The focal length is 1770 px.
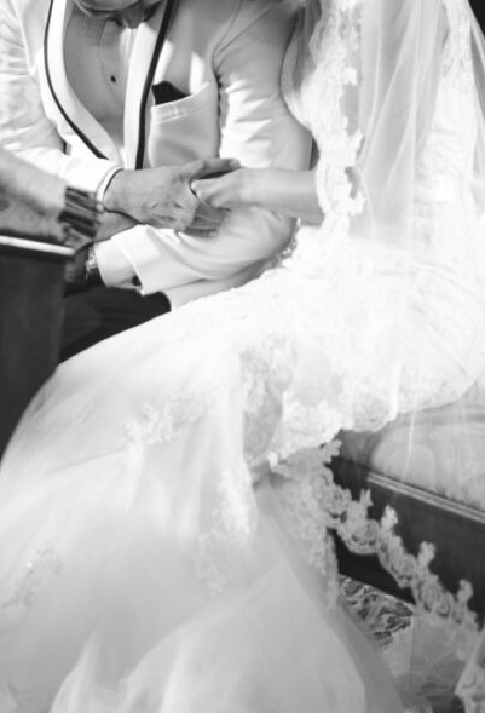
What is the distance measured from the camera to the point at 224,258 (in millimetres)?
2868

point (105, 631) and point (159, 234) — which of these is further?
point (159, 234)

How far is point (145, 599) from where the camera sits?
2.37 metres

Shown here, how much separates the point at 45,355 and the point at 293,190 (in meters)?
0.87

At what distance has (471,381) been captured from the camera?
2654 millimetres

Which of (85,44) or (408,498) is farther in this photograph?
(85,44)

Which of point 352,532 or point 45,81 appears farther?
point 45,81

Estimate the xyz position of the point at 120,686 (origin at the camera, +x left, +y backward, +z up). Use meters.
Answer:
(0.16, -2.32, -0.43)

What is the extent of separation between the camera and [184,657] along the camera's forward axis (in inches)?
91.7

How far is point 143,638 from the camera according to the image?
2354 mm

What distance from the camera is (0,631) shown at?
2386 millimetres

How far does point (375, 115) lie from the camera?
261 cm

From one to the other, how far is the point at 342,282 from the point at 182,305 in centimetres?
34

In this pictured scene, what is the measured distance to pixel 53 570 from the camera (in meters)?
2.37

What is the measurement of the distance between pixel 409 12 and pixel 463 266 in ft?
1.29

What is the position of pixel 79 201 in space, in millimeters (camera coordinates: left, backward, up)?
(188, -2029, 178)

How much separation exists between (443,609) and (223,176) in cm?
77

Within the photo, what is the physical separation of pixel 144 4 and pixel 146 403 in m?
0.70

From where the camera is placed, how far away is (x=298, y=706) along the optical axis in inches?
92.5

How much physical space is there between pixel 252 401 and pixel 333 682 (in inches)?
15.8

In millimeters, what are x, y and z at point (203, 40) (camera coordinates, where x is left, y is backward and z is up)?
(61, -2801, 501)
